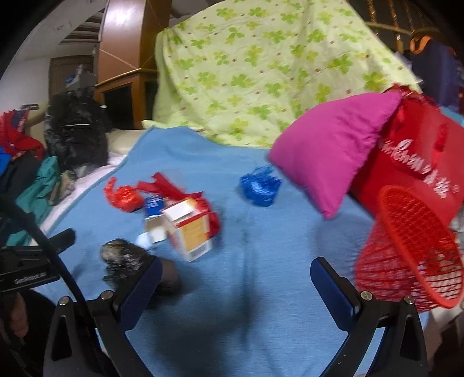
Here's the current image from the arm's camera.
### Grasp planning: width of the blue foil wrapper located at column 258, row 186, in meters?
I'd say 0.075 meters.

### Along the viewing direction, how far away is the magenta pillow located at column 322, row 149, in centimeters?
It's about 35.8 centimeters away.

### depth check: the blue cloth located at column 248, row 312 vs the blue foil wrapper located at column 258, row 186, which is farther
It would be the blue foil wrapper.

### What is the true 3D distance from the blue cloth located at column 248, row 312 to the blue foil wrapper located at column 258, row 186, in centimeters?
Somewhere around 23.2 centimeters.

